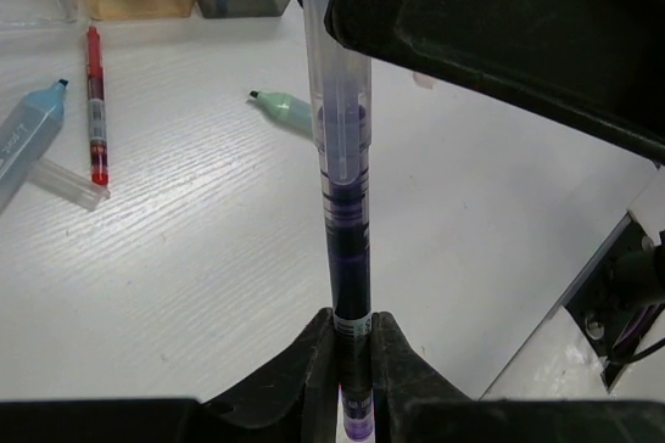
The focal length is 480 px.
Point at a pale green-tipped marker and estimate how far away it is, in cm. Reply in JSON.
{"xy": [283, 107], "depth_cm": 38.2}
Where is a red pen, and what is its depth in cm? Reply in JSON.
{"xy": [96, 107], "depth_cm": 31.4}
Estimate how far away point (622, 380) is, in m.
0.530
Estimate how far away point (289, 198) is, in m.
0.376
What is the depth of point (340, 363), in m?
0.125
